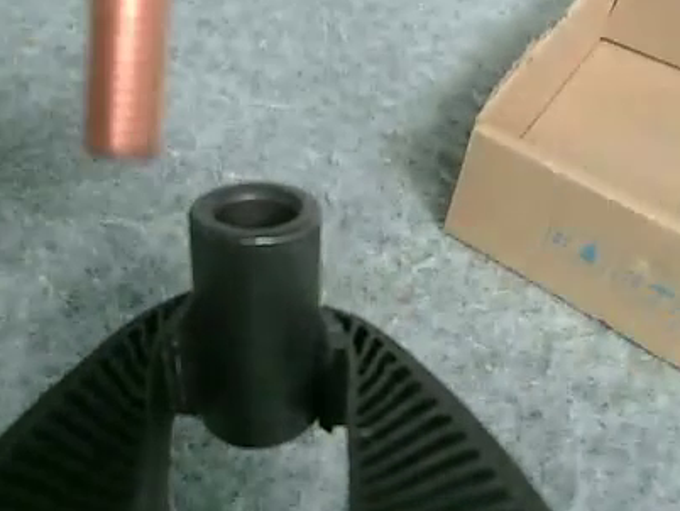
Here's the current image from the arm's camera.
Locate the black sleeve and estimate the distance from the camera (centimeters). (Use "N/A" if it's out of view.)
(254, 302), 10 cm

